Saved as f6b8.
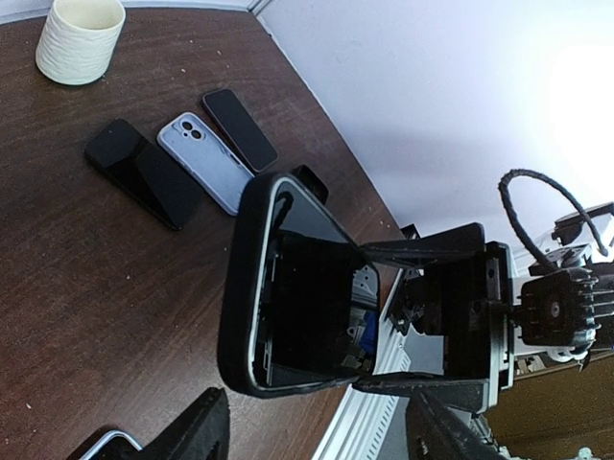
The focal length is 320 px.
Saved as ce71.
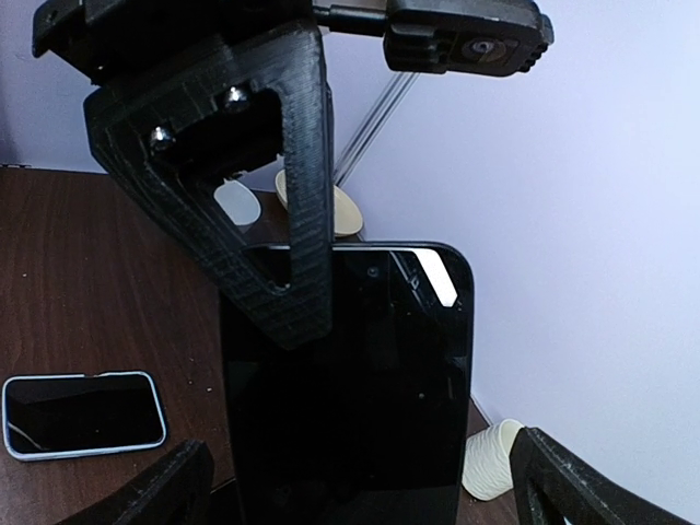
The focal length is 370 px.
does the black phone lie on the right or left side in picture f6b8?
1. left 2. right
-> 1.
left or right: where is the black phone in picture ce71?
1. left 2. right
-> 1.
